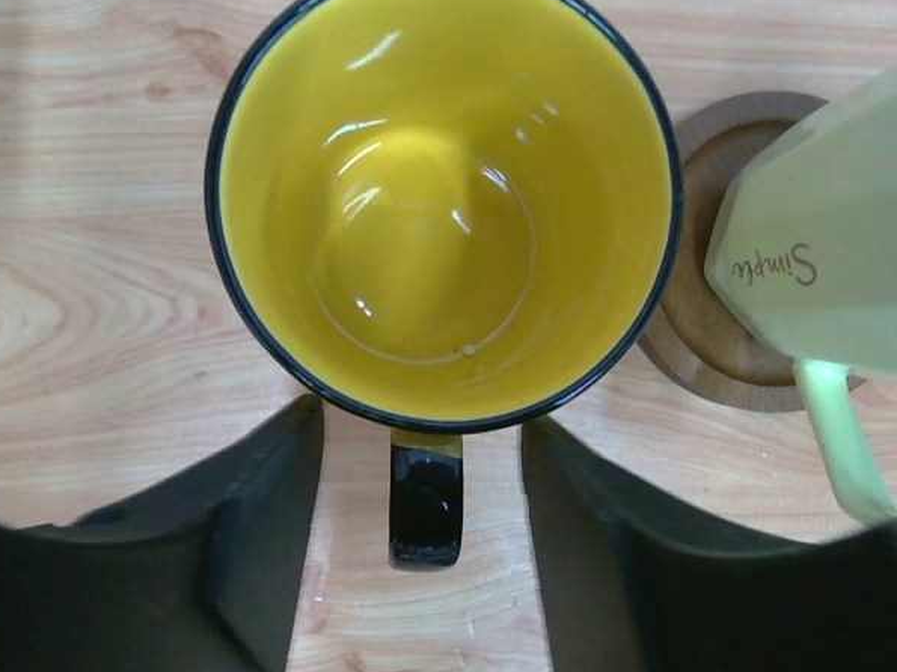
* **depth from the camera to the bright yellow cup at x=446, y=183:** 17.0 cm
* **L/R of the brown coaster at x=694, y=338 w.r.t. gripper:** right
